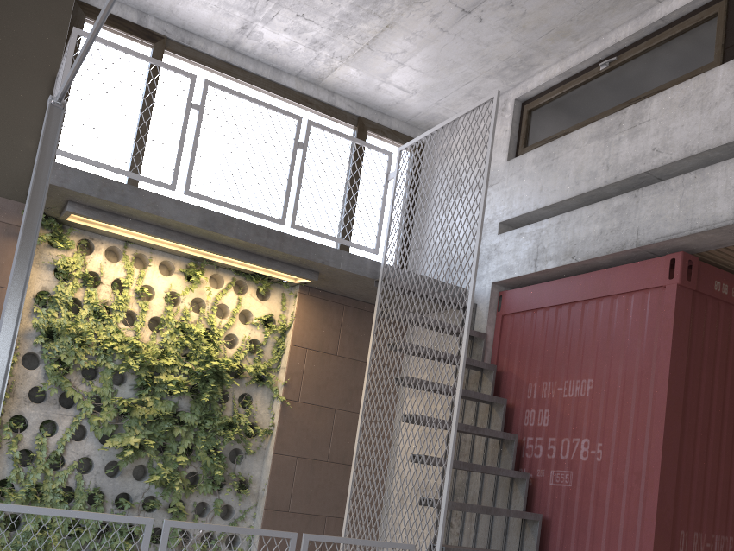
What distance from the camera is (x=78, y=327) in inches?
242

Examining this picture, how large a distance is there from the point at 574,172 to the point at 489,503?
8.99 feet

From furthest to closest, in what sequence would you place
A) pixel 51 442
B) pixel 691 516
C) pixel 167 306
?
pixel 167 306, pixel 51 442, pixel 691 516

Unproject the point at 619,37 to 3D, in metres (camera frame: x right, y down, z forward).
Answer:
(1.96, -1.82, 6.14)

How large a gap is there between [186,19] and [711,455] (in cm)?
558

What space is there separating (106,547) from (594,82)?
5.52 metres

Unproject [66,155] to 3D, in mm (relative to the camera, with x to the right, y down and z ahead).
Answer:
(-2101, -823, 5463)

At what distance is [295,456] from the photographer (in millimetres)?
6787

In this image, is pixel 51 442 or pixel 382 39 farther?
pixel 382 39

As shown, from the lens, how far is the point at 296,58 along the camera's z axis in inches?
289

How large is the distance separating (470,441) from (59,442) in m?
3.39

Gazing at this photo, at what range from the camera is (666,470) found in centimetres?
478

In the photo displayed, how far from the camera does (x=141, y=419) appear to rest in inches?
248

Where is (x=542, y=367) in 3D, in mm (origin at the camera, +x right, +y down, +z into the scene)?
(1413, 737, 6020)

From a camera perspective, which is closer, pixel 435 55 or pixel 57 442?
pixel 57 442

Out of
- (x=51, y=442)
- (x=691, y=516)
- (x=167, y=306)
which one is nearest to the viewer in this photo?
(x=691, y=516)

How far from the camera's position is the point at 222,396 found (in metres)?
6.92

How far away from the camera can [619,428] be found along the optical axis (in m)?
5.17

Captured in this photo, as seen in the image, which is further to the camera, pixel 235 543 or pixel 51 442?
pixel 235 543

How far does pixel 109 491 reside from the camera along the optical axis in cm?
612

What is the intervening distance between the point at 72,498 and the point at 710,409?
495 cm

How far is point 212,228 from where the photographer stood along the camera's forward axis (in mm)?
5911

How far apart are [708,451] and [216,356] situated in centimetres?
405
